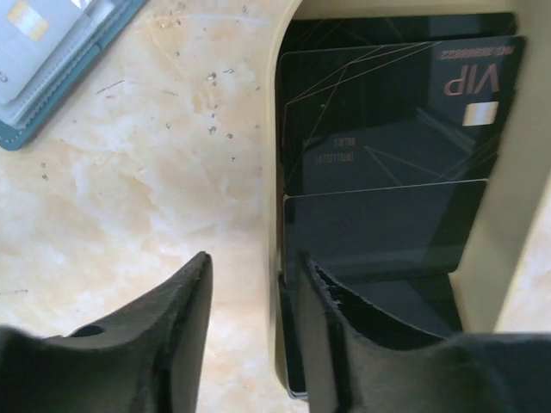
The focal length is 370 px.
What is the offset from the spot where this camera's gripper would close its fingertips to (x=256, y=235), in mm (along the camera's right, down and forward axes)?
(0, -8, 31)

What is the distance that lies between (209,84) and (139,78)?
2.7 cm

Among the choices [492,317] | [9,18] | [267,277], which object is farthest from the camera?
[267,277]

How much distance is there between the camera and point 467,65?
0.128m

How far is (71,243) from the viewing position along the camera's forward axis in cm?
17.2

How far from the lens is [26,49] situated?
0.124 m

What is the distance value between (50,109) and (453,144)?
15.4 centimetres

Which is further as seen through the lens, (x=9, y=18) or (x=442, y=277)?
(x=442, y=277)

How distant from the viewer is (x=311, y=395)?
105 mm

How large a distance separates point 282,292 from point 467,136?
0.318 feet

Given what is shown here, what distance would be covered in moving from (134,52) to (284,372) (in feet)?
0.481

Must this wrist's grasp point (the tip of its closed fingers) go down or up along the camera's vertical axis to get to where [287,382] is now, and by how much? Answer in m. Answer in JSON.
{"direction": "down", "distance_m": 0.056}

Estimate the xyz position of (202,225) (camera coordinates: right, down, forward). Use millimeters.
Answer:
(-35, 9, 175)

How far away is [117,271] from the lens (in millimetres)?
182

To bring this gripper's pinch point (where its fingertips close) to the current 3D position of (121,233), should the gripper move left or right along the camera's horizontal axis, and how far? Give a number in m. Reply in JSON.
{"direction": "left", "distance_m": 0.063}

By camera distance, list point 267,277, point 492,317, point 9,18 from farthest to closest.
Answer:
point 267,277
point 492,317
point 9,18

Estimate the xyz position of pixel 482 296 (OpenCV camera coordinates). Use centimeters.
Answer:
(9.1, 4.0, 16.6)

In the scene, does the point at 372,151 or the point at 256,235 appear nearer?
the point at 372,151

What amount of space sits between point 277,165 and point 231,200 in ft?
0.132

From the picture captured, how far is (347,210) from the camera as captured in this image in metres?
0.152

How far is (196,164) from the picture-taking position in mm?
161

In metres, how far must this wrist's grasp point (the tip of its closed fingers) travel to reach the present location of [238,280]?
0.047

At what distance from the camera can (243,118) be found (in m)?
0.154

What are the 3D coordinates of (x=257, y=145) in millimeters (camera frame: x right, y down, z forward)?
(-8, -26, 160)

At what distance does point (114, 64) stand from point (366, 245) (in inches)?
4.95

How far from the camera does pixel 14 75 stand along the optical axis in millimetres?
127
